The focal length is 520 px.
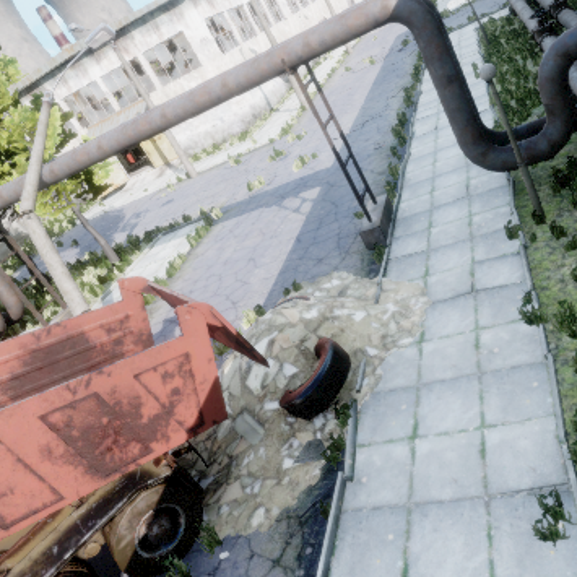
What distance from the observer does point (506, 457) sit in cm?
689

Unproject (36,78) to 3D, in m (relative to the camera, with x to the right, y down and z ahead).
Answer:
(-18.42, -15.56, 37.30)

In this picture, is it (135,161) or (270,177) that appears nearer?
(270,177)

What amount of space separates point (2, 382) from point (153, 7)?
98.0 feet

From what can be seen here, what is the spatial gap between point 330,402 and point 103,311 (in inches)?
176

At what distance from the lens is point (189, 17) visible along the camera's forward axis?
104 ft

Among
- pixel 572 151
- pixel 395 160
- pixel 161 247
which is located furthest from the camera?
pixel 161 247

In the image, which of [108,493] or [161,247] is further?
[161,247]

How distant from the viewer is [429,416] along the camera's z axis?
8.06 metres

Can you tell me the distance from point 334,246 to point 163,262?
28.9ft

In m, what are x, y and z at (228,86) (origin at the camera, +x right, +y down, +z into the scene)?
(-1.37, -4.67, 11.45)

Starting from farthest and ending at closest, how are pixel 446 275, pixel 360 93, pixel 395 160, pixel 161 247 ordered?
pixel 360 93 > pixel 161 247 > pixel 395 160 > pixel 446 275

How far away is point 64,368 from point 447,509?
265 inches

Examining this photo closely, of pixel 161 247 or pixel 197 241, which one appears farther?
pixel 161 247

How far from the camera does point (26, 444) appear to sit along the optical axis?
679cm

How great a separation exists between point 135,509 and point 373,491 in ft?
10.7

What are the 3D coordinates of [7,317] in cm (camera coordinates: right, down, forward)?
(-1027, 85, 2034)

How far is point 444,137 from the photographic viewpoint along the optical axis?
660 inches

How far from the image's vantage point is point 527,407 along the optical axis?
23.9ft

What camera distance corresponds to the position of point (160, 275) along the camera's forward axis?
1931 centimetres

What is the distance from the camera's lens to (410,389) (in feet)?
28.5

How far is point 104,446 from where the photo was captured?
7.33 meters

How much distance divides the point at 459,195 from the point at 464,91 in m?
3.29
